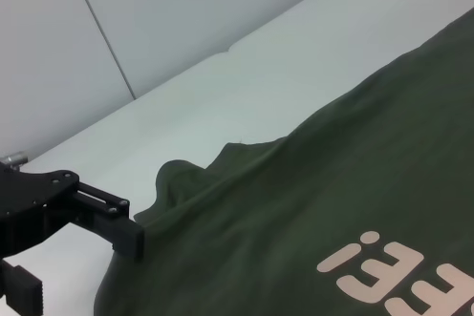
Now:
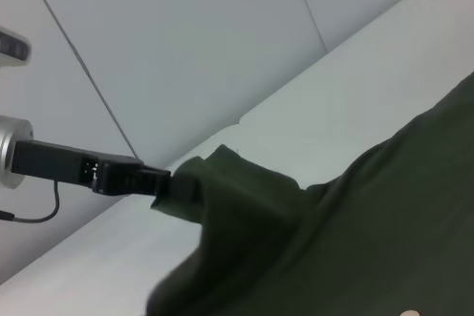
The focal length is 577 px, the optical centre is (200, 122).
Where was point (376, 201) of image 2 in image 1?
[352, 133]
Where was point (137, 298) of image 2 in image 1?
hidden
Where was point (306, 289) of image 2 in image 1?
[277, 208]
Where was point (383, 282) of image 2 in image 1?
[350, 205]
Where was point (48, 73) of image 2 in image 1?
out of view
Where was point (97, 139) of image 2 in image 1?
[87, 56]
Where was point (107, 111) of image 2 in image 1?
[98, 28]
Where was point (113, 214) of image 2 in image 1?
[98, 130]
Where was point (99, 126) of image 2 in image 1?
[89, 43]
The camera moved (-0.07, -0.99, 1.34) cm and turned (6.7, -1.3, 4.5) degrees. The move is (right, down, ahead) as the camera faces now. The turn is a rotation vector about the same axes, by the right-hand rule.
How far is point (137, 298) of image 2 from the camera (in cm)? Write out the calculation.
Same point in image 1: hidden, so can't triangulate
Estimated depth: about 59.0 cm
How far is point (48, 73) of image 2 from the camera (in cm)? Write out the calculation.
Same point in image 1: out of view, so can't triangulate
Estimated depth: about 80.7 cm
